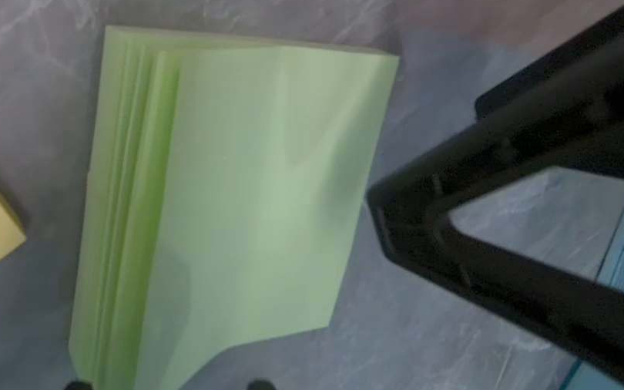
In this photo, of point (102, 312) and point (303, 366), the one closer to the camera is point (102, 312).
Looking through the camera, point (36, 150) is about 10 cm away.
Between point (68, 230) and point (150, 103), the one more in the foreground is point (150, 103).
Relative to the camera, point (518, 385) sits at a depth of 29 cm.
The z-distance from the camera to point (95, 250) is 10 cm.
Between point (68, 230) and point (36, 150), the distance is 2 cm.
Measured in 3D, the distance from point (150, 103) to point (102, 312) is 4 cm.
